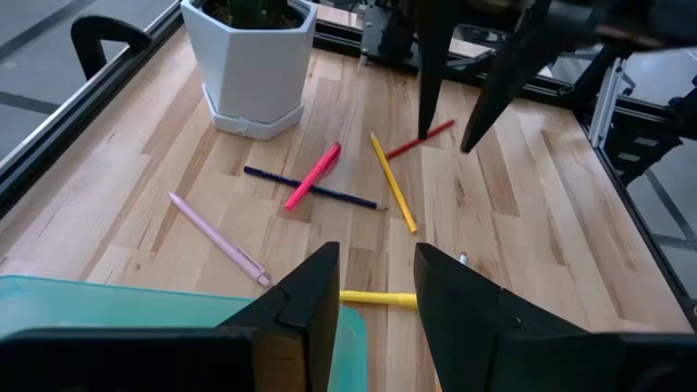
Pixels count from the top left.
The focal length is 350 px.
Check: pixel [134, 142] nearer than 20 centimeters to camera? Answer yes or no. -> no
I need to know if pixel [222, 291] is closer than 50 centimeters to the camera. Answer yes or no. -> yes
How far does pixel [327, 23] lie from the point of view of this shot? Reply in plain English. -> The camera is 65.8 centimeters from pixel [327, 23].
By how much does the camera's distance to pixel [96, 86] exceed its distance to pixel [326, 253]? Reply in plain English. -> 32.8 centimeters, approximately.
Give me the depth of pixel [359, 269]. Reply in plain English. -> It's 36.0 centimeters away.
